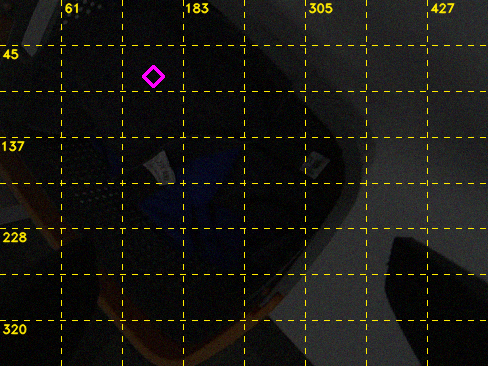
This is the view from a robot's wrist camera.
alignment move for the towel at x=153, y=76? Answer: Just 8.7 cm left and 2.1 cm up.
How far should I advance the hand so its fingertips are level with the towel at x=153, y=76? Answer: The towel at x=153, y=76: 29.2 cm.
